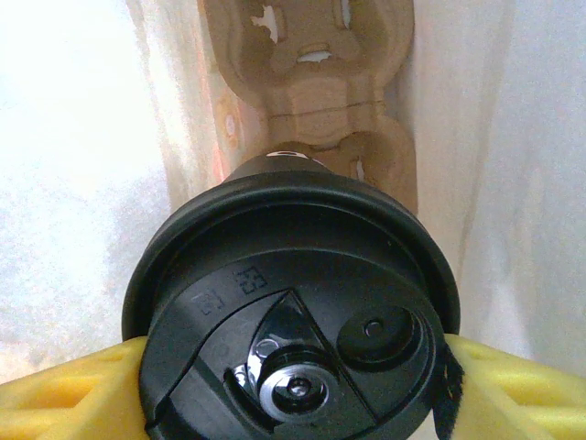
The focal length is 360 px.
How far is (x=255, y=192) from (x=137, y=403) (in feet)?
0.174

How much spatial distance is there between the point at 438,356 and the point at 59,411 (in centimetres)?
7.7

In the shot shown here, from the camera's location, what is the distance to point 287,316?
0.087 metres

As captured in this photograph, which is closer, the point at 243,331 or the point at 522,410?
the point at 522,410

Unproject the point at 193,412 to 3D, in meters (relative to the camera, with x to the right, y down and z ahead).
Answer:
(-0.021, 0.042, 0.079)

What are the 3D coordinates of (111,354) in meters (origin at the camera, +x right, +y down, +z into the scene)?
(-0.040, 0.030, 0.080)

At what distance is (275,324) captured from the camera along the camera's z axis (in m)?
0.087

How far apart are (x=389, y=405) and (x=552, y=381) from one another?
1.35 inches

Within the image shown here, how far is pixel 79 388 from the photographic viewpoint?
0.071m

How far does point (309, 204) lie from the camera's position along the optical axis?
0.085m

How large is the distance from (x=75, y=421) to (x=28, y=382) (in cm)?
1.9

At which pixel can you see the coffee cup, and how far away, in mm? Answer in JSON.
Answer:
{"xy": [293, 303], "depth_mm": 86}

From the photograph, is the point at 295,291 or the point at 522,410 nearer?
the point at 522,410

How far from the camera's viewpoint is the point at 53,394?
2.81 inches

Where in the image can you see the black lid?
(275, 229)

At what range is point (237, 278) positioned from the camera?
83 millimetres

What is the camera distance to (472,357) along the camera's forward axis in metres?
0.077

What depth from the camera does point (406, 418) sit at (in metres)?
0.085
